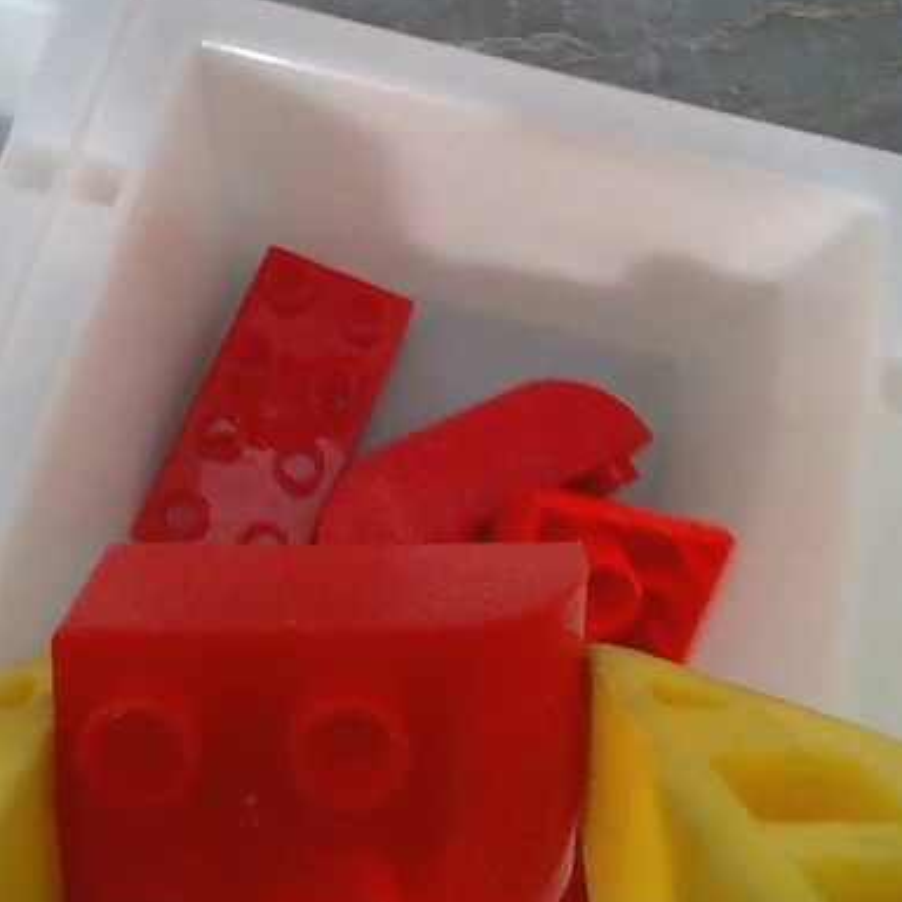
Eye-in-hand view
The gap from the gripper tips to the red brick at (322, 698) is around 0.02 m.
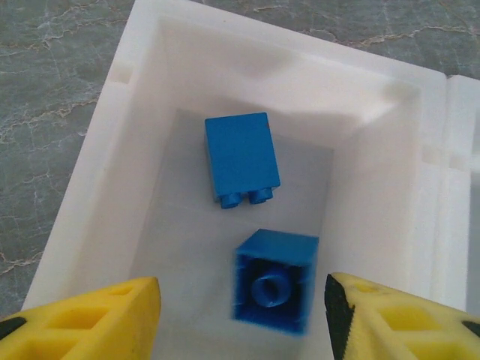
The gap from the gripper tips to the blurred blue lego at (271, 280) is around 0.03 m.
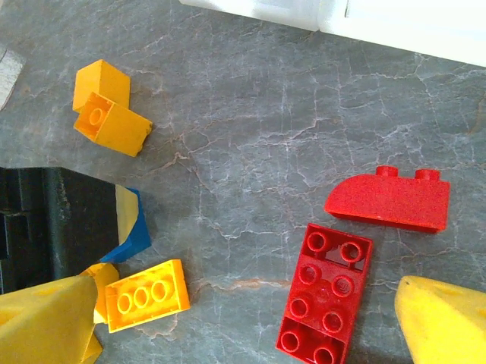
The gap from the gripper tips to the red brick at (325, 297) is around 0.06 m.
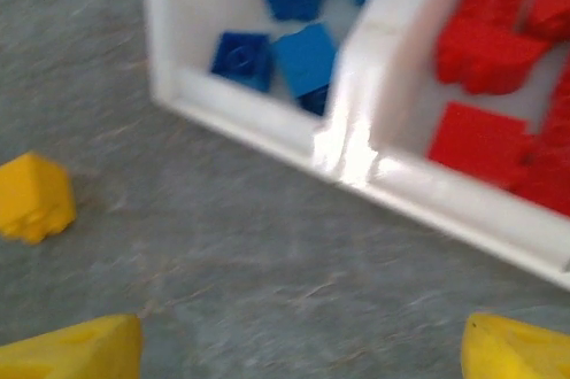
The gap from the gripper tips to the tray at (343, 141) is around 0.12 m.
